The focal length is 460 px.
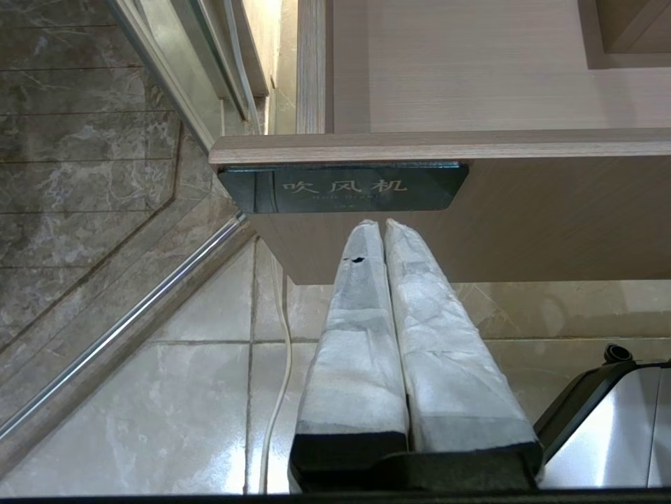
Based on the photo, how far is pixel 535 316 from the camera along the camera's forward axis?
603mm

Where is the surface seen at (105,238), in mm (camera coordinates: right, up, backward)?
(-301, 18, -593)

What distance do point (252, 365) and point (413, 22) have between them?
426mm

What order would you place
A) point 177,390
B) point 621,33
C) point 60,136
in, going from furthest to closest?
point 60,136
point 177,390
point 621,33

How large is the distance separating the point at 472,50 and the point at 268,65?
0.319 metres

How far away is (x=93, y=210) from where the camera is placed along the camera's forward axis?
603 millimetres

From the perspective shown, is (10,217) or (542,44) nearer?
(542,44)

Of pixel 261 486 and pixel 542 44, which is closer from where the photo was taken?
pixel 542 44

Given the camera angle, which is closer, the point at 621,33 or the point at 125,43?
the point at 621,33

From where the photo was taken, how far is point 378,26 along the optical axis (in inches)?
16.60

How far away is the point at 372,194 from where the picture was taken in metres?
0.225

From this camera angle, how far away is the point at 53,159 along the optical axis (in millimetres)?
623

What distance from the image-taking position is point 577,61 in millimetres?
407

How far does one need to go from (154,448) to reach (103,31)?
59.2 cm

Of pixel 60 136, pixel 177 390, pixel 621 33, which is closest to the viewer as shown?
pixel 621 33

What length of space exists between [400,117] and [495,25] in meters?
0.131

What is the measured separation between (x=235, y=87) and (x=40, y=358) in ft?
1.322

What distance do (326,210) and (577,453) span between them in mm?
267

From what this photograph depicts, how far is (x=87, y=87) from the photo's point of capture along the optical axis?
65.4cm

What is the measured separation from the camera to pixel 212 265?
1.938 feet

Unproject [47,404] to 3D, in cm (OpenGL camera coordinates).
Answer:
(-33.8, -17.9, -53.1)

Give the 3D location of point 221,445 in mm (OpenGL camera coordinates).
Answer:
(-138, -234, -547)

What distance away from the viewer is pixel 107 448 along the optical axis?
21.42 inches
